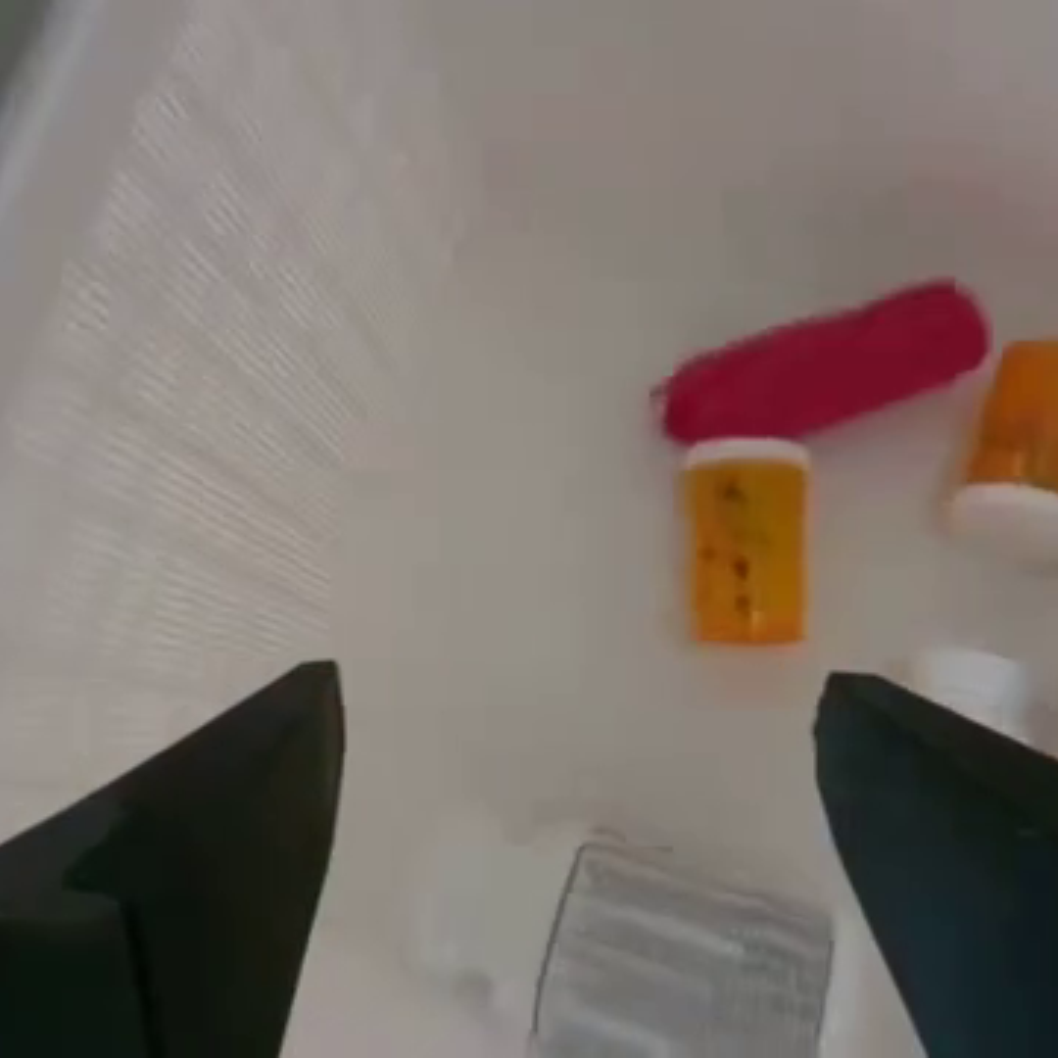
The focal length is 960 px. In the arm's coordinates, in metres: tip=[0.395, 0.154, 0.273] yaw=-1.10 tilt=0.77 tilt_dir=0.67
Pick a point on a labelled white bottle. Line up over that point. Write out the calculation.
Labelled white bottle: at (648, 927)
Spot straight below the gripper: (666, 869)
Offset right in the picture ≈ -0.007 m
Offset up in the picture ≈ -0.020 m
Picture right, in the arm's axes = (cos(yaw), sin(yaw)) = (cos(-1.10), sin(-1.10)) = (0.454, -0.891)
Picture up, in the arm's axes = (-sin(yaw), cos(yaw)) = (0.891, 0.454)
Move = offset right × picture right + offset up × picture up = -0.007 × (0.454, -0.891) + (-0.020) × (0.891, 0.454) = (-0.021, -0.003) m
New position = tip + move = (0.395, 0.154) + (-0.021, -0.003) = (0.374, 0.151) m
Length of the move = √((-0.021)² + (-0.003)²) = 0.021 m
Lined up already (within 0.02 m)? 0.021 ≥ 0.02, so no
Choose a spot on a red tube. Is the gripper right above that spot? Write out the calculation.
Red tube: at (821, 360)
Spot straight below the gripper: (666, 869)
Offset right in the picture ≈ 0.071 m
Offset up in the picture ≈ 0.173 m
Picture right, in the arm's axes = (cos(yaw), sin(yaw)) = (cos(-1.10), sin(-1.10)) = (0.454, -0.891)
Picture up, in the arm's axes = (-sin(yaw), cos(yaw)) = (0.891, 0.454)
Move = offset right × picture right + offset up × picture up = 0.071 × (0.454, -0.891) + 0.173 × (0.891, 0.454) = (0.186, 0.015) m
New position = tip + move = (0.395, 0.154) + (0.186, 0.015) = (0.581, 0.169) m
Length of the move = √(0.186² + 0.015²) = 0.187 m
Lined up (within 0.02 m)? 0.187 ≥ 0.02, so no
